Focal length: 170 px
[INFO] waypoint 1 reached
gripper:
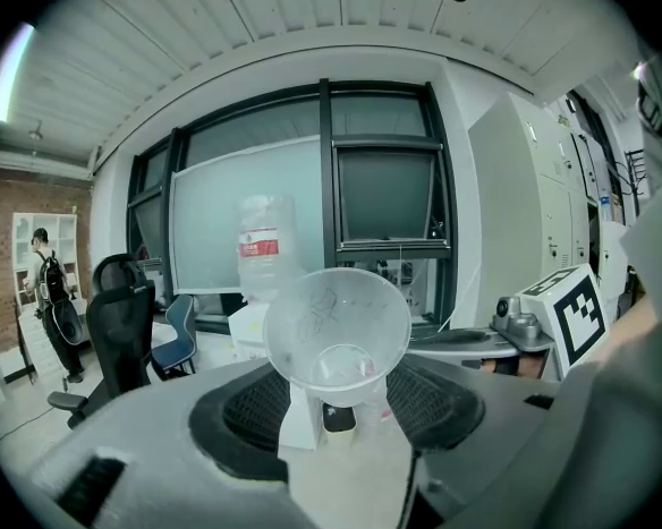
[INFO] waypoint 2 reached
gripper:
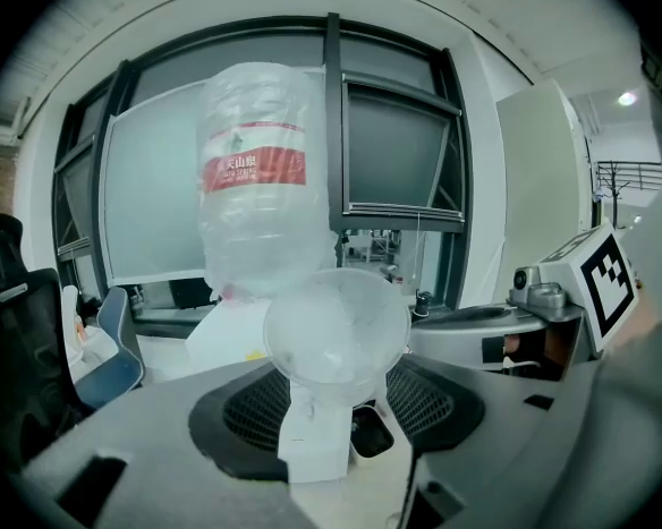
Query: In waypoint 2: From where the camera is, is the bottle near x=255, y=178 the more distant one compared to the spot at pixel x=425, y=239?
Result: No.
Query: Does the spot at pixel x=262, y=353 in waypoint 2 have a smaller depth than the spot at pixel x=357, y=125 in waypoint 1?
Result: Yes.
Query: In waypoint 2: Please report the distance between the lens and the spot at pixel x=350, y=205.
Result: 83.4cm.
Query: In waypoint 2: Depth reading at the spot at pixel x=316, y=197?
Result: 29.5cm.
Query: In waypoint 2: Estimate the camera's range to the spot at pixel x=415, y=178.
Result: 107.0cm.
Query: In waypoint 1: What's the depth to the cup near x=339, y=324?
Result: 10.6cm.
